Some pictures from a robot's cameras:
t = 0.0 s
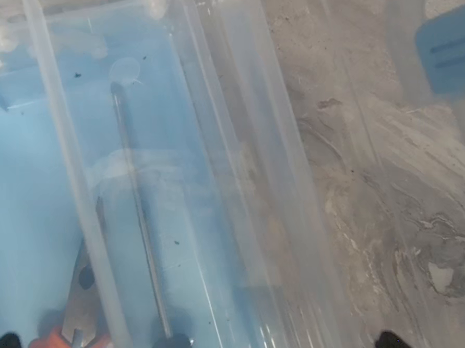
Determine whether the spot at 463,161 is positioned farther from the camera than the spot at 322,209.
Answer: yes
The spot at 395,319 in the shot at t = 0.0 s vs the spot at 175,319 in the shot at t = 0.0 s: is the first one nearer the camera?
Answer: no
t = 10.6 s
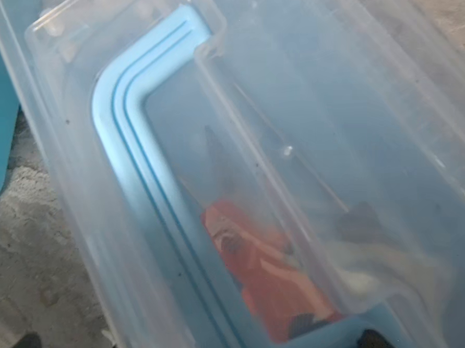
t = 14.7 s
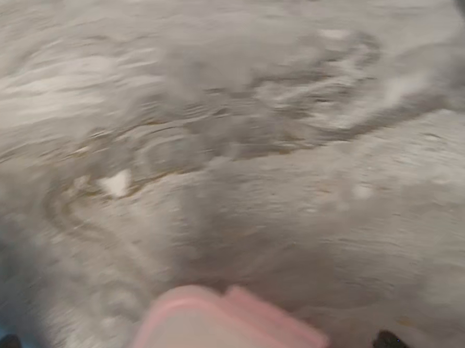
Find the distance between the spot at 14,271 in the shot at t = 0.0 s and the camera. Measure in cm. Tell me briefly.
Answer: Around 19.6 cm.
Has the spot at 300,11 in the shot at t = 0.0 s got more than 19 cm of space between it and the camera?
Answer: yes
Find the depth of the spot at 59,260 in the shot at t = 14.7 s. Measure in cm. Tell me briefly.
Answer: Roughly 24.3 cm.
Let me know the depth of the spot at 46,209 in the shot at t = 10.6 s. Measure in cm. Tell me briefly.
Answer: The camera is 23.7 cm from the spot at 46,209 in the shot at t = 10.6 s.
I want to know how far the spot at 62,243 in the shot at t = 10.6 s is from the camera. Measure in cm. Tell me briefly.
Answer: Approximately 23.1 cm.
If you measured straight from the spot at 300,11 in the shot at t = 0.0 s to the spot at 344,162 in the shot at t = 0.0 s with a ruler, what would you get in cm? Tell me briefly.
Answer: That's roughly 11.6 cm.
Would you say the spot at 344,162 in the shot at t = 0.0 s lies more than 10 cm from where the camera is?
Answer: yes
